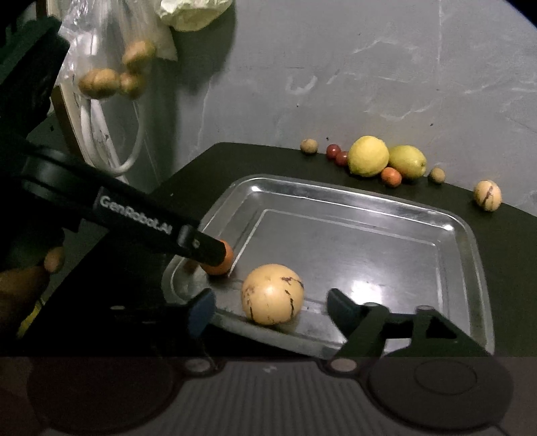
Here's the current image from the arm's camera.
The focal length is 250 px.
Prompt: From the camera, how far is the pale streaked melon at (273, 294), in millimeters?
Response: 169

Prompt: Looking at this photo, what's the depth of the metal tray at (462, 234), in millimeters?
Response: 232

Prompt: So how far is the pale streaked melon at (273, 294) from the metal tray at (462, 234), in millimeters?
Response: 237

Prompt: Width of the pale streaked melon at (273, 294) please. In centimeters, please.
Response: 4.6

